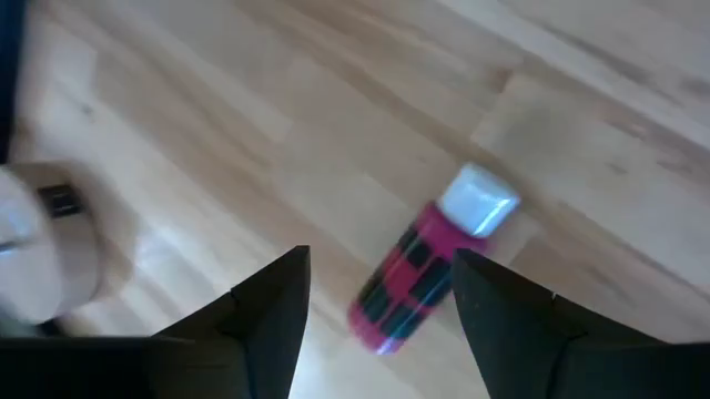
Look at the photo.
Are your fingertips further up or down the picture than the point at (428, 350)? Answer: up
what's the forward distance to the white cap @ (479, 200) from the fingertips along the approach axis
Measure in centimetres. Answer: 4.1 cm
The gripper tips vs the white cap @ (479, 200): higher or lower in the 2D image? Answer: lower
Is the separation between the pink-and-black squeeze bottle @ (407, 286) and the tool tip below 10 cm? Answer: yep
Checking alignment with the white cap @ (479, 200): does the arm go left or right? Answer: right
